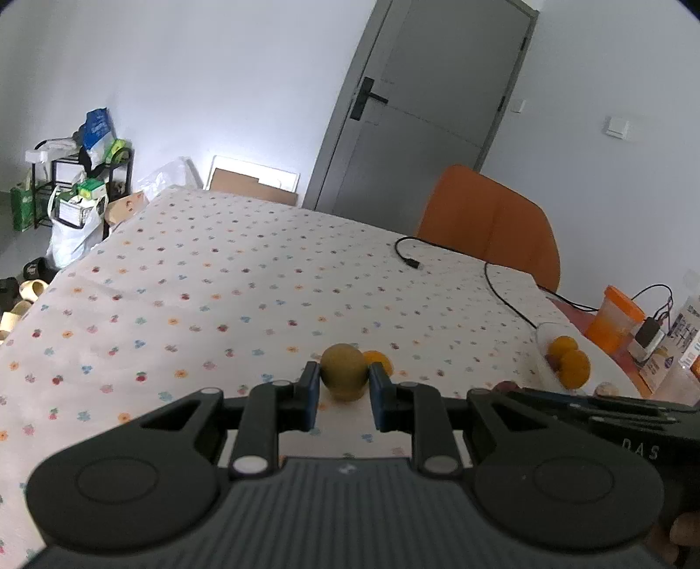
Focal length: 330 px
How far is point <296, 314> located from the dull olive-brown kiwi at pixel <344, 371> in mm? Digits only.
129

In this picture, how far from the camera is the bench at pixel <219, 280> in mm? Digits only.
266

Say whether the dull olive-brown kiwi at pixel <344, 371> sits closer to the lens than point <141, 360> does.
yes

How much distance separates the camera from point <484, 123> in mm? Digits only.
1519

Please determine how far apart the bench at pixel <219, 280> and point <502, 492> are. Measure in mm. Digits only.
264

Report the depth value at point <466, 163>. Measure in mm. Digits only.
1636

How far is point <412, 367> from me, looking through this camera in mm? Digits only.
257

